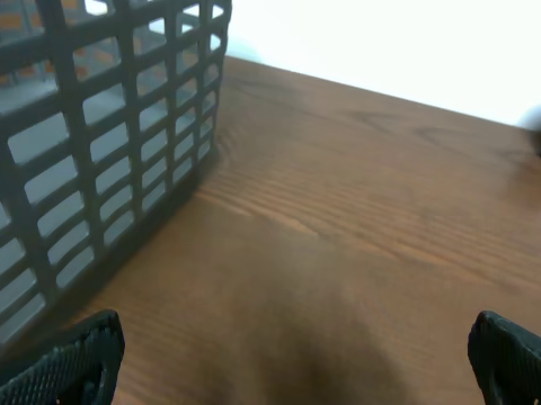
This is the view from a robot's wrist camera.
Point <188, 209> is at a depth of 33.5 cm.
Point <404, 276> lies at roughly 30.0 cm from the camera.
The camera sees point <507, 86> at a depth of 51.2 cm.
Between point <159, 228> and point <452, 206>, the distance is 29.4 cm.
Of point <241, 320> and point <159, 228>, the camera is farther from point <159, 228>.
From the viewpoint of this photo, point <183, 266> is 28.8 cm away.
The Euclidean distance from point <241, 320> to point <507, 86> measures 51.4 cm.
